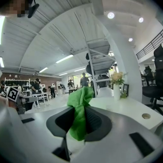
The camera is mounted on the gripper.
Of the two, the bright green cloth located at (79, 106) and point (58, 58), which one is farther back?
point (58, 58)
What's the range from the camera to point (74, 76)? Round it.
approximately 458 centimetres
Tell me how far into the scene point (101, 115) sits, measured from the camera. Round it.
approximately 6 centimetres
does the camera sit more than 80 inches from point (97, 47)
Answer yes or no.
no
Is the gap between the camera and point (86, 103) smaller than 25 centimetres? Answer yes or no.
yes
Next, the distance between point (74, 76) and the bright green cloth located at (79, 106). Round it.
approximately 456 centimetres
